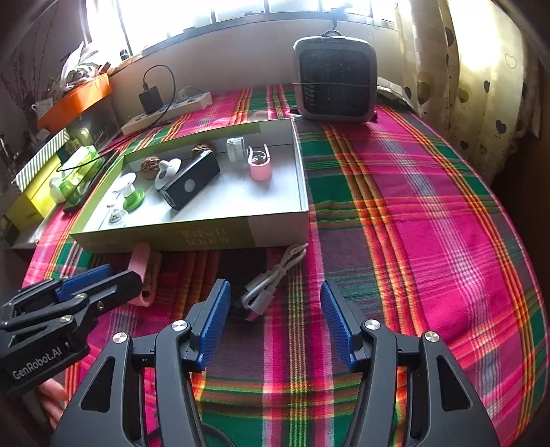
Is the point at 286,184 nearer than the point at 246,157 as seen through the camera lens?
Yes

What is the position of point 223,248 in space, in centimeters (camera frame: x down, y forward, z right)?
(1.4, 15.4, -3.7)

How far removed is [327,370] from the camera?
0.324ft

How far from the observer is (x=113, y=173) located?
0.218 meters

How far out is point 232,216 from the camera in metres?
0.128

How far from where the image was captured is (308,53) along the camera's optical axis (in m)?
0.199

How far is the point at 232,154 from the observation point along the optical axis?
21.2cm

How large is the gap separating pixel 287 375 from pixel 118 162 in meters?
0.311

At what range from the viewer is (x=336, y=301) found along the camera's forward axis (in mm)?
95

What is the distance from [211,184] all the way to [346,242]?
14.4 cm

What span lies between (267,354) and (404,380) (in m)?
0.087

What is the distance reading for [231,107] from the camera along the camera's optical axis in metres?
0.378

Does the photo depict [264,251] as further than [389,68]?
No

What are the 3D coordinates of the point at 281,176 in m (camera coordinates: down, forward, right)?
(-0.053, 0.202, 0.008)

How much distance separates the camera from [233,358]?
10.9 cm

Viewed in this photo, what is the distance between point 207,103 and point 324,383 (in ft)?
1.746

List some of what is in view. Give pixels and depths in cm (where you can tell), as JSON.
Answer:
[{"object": "coiled white cable", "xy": [271, 279]}, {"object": "grey fan heater", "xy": [335, 82], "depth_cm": 22.1}]

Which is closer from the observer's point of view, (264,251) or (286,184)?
(264,251)
